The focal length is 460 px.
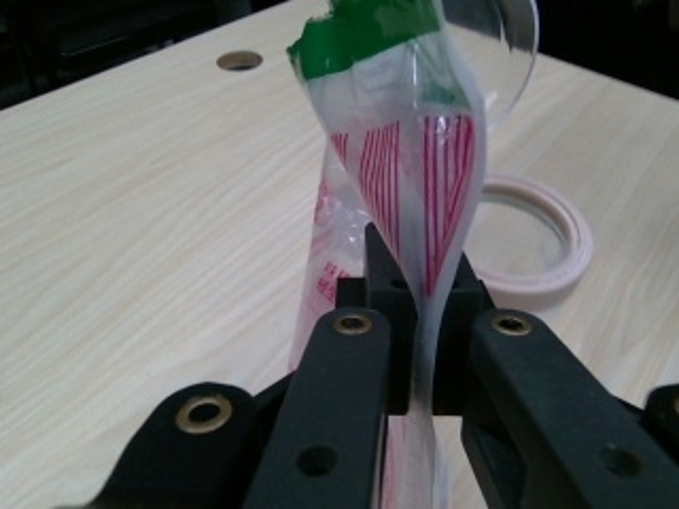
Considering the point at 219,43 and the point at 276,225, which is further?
the point at 219,43

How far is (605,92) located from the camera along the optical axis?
0.471 meters

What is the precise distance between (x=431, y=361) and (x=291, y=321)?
0.209m

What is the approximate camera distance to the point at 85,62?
1013 millimetres

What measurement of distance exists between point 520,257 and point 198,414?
0.970 ft

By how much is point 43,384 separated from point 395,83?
26.4cm

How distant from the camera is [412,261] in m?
0.088

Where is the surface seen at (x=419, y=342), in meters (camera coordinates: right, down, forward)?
(0.015, 0.016, 0.085)

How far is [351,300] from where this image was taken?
94 mm

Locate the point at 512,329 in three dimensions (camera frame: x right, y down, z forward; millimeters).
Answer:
(29, 13, 75)

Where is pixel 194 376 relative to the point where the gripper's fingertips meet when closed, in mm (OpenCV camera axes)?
(-98, 66, 152)

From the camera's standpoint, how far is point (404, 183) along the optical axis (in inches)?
3.53

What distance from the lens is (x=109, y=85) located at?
47.4 cm

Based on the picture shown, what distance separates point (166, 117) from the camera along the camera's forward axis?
43.6 cm

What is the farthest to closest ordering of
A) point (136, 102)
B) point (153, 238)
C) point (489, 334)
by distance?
point (136, 102) > point (153, 238) > point (489, 334)

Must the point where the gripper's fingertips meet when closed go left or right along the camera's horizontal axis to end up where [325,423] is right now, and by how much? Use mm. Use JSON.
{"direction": "left", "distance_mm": 20}

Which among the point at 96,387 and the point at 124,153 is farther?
the point at 124,153

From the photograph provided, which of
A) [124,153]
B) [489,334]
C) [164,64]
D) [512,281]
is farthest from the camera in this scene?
[164,64]

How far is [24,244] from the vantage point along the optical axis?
331 millimetres

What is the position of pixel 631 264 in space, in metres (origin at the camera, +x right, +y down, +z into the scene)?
(0.208, 0.007, 0.312)

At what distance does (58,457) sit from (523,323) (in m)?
0.248

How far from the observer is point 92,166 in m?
0.388

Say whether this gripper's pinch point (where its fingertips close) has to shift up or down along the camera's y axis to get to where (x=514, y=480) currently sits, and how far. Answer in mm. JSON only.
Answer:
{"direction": "down", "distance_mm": 31}

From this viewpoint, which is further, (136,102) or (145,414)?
(136,102)

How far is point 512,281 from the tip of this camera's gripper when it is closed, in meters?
0.206

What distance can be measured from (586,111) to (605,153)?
0.071 meters

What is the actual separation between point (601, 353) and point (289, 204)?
0.236 metres
